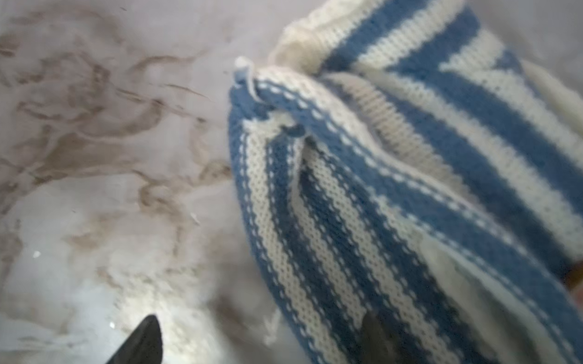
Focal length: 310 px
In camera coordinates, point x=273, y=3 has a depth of 0.121 meters.
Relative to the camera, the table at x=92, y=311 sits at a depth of 0.123 meters.
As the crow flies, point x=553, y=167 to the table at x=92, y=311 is 0.160 meters.
